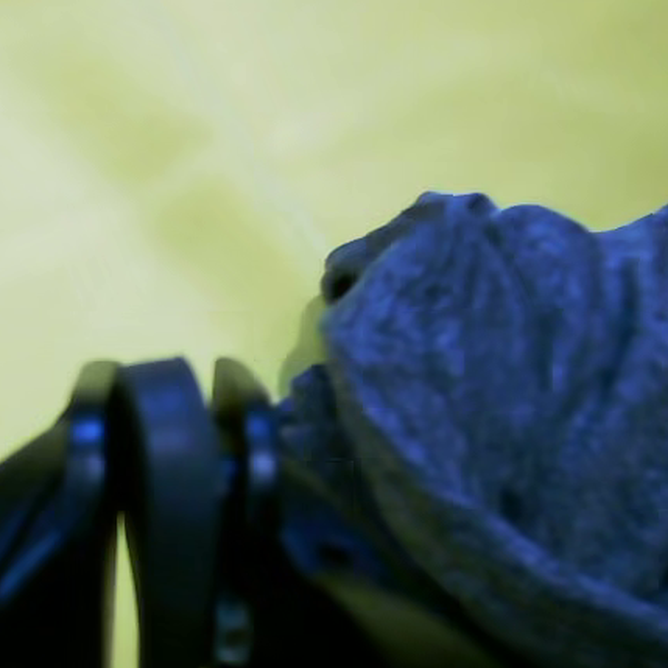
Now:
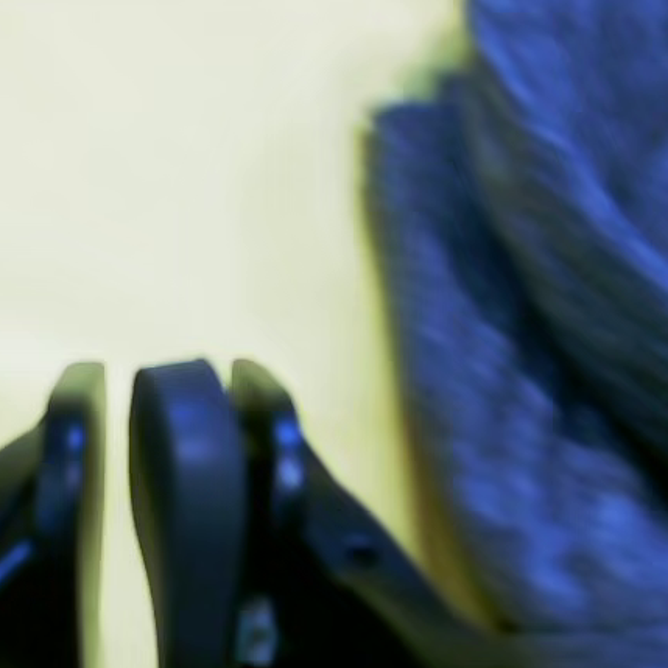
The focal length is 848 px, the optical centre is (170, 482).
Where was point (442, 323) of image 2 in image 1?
hidden
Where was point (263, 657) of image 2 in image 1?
on the gripper
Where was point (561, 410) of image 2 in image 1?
out of view
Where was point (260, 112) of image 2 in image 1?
hidden
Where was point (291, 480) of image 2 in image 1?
on the gripper
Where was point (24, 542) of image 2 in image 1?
on the gripper
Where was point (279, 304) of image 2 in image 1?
out of view
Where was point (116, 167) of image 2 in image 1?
hidden
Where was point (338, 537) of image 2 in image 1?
on the gripper
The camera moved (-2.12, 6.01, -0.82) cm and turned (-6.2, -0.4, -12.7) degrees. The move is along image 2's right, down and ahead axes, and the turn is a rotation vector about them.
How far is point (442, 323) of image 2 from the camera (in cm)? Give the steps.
In image 1: hidden, so can't triangulate
Estimated depth ≈ 18.0 cm
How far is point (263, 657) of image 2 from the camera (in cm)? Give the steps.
In image 1: it moves with the camera, so can't triangulate
Estimated depth ≈ 9.5 cm
